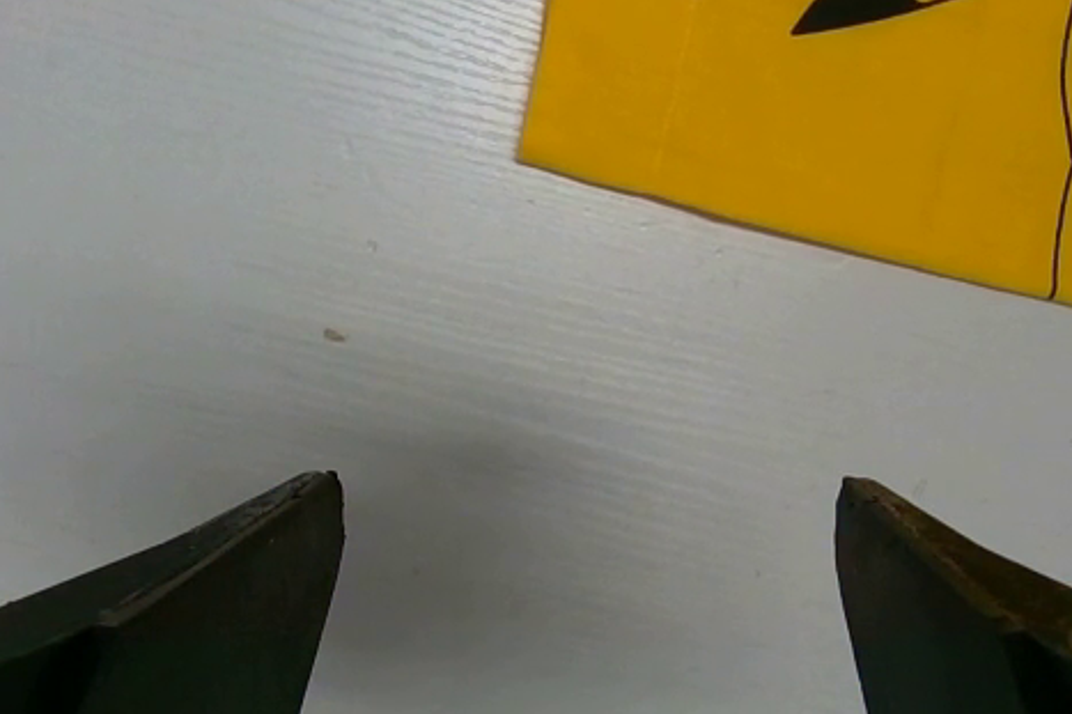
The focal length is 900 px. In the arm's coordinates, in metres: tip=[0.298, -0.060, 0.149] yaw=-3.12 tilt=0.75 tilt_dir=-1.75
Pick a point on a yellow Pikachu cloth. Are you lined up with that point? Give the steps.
Yellow Pikachu cloth: pixel (1038, 67)
Spot straight below the gripper: (525, 383)
Gap right in the image ≈ 0.162 m
Gap up in the image ≈ 0.099 m
Image right, in the arm's axes = (cos(yaw), sin(yaw)) = (cos(-3.12), sin(-3.12)) = (-1.000, -0.022)
Image up, in the arm's axes = (-sin(yaw), cos(yaw)) = (0.022, -1.000)
Move = gap right * image right + gap up * image up = 0.162 * (-1.000, -0.022) + 0.099 * (0.022, -1.000) = (-0.160, -0.103) m
Goal = tip + move = (0.298, -0.060) + (-0.160, -0.103) = (0.138, -0.163) m
Length of the move = sqrt((-0.160)^2 + (-0.103)^2) = 0.190 m
Lined up (within 0.02 m)? 0.190 >= 0.02, so no
